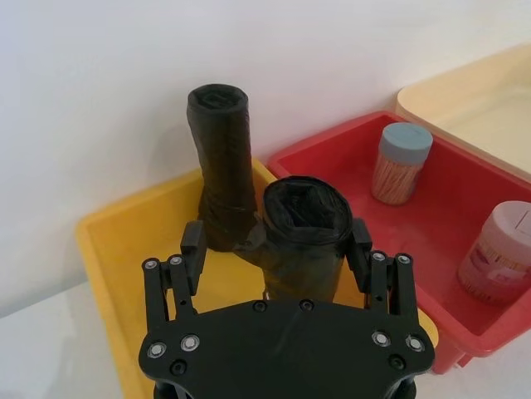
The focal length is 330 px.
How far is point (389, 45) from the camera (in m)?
0.378
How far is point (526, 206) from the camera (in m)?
0.258
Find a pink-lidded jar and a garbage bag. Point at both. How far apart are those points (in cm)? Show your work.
Pink-lidded jar: at (494, 269), depth ≈ 26.1 cm
Garbage bag: at (218, 114), depth ≈ 23.4 cm
Offset across the image ≈ 24.9 cm
Depth offset = 26.1 - 23.4 = 2.7 cm
Distance = sqrt(offset across the image^2 + depth offset^2) = sqrt(24.9^2 + 2.7^2) = 25.0 cm
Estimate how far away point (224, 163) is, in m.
0.262
